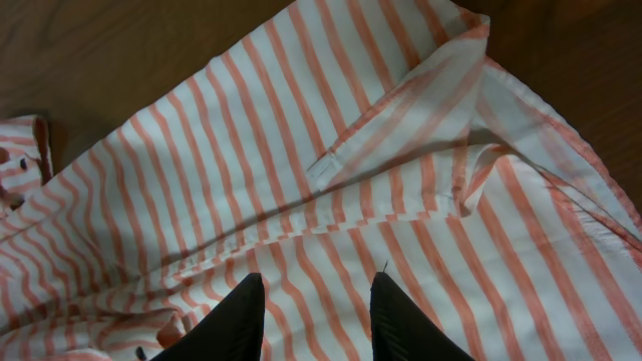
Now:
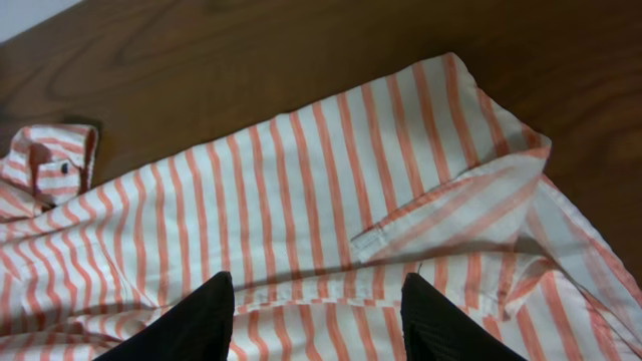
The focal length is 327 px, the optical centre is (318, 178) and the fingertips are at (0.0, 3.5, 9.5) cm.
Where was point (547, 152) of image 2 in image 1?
[486, 31]
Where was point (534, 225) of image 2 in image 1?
[485, 113]
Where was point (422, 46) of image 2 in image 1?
out of view
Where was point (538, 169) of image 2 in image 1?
[480, 52]
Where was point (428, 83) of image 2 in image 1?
out of view
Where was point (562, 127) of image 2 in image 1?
[502, 3]
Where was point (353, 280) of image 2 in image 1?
[313, 209]
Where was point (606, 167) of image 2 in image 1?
[554, 32]
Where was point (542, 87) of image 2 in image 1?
out of view
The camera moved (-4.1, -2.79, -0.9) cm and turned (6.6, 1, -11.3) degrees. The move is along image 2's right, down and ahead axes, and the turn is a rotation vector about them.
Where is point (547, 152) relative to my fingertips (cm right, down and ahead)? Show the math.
In image 1: (486, 31)
Lens distortion: small
Without the rotation = (486, 31) rotated by (-6.6, -1, 11.3) degrees = (493, 108)
Disparity in x = 493 − 547 = -54 px
Pixels from centre = 493 − 318 = 175 px
Depth = (focal length × move right − pixels from centre × move ahead) ÷ disparity = (327 × (-4.1) − 175 × (-0.9)) ÷ (-54) = (-1340.7 − (-157.5)) ÷ (-54) = -1183.2 ÷ (-54) = 21.9 cm
Right of the camera ≈ 15.6 cm
Down from the camera ≈ -1.8 cm
From the fingertips = (right, down, depth) − fingertips = (15.6, -1.8, 21.9) − (0.0, 3.5, 9.5) = (15.6, -5.3, 12.4) cm
Between the fingers? no
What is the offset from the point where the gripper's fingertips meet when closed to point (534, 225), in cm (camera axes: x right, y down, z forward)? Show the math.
In image 1: (485, 113)
Lens distortion: small
Without the rotation = (485, 113) rotated by (-6.6, -1, 11.3) degrees = (482, 184)
Disparity in x = 482 − 534 = -52 px
Pixels from centre = 482 − 318 = 164 px
Depth = (focal length × move right − pixels from centre × move ahead) ÷ disparity = (327 × (-4.1) − 164 × (-0.9)) ÷ (-52) = (-1340.7 − (-147.6)) ÷ (-52) = -1193.1 ÷ (-52) = 22.9 cm
Right of the camera ≈ 15.3 cm
Down from the camera ≈ 3.3 cm
From the fingertips = (right, down, depth) − fingertips = (15.3, 3.3, 22.9) − (0.0, 3.5, 9.5) = (15.3, -0.2, 13.4) cm
Between the fingers? no
